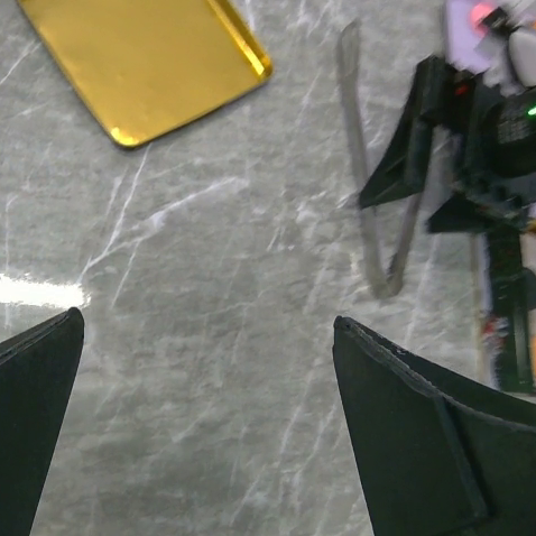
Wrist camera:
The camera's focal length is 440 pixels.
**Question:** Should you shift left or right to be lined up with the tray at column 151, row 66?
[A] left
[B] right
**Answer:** A

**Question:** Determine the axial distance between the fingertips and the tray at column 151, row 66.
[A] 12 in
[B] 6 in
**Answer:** A

